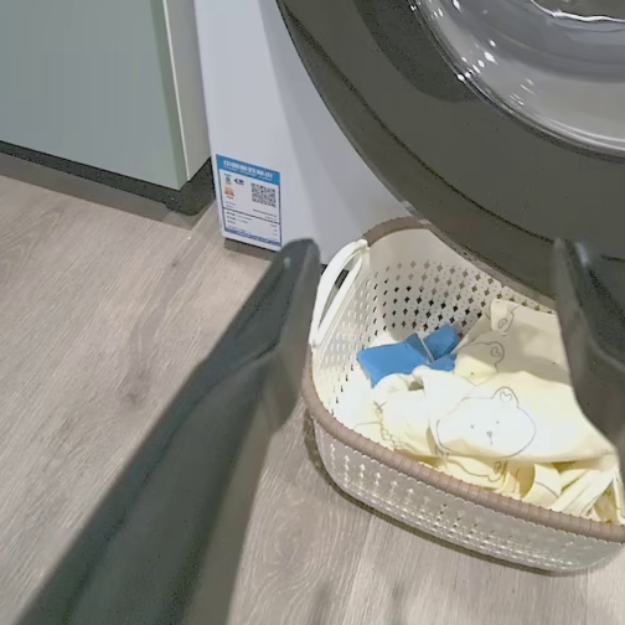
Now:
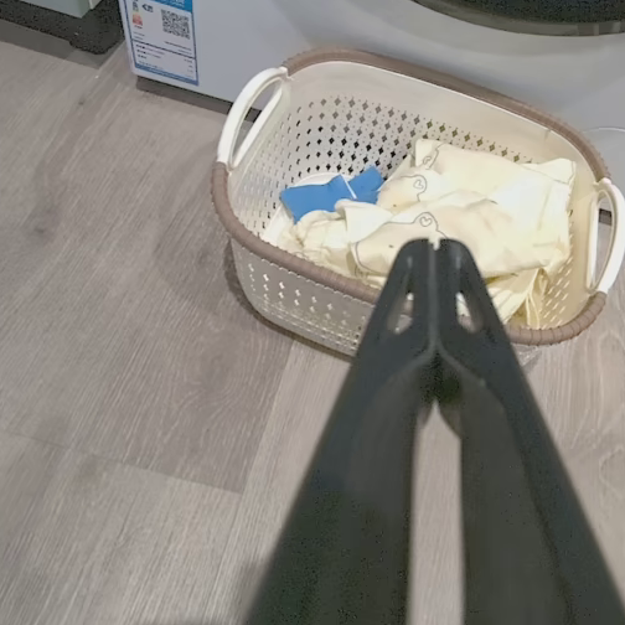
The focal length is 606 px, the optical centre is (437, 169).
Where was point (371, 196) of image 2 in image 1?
[448, 360]
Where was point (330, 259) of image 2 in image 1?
[409, 435]
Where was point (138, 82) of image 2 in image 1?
[226, 243]
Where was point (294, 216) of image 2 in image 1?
[372, 379]
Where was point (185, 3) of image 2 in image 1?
[273, 177]
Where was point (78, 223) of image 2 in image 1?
[167, 388]
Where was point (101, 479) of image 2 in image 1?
out of view
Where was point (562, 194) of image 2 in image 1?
out of view
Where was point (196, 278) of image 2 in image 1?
[277, 446]
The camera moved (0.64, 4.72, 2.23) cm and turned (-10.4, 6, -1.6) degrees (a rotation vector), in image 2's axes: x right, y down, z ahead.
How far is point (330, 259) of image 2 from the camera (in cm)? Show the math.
In image 1: (409, 435)
Lens distortion: small
Corrected for the turn = (409, 435) rotated by (10.4, -6, 1.6) degrees = (343, 313)
Disparity in y = 313 - 259 = 54 px
Pixels from centre = 313 - 169 = 144 px
Depth = (focal length × move down - pixels from centre × move ahead) / disparity = (606 × 4.72 - 144 × 2.23) / 54 = (2860.32 - 321.12) / 54 = 2539.2 / 54 = 47.0 cm
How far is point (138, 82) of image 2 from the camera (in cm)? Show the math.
In image 1: (226, 243)
Lens distortion: small
Corrected for the turn = (226, 243) rotated by (10.4, -6, 1.6) degrees = (152, 126)
Disparity in y = 126 - 82 = 44 px
Pixels from centre = 126 - 169 = -43 px
Depth = (focal length × move down - pixels from centre × move ahead) / disparity = (606 × 4.72 - (-43) × 2.23) / 44 = (2860.32 - (-95.89)) / 44 = 2956.21 / 44 = 67.2 cm
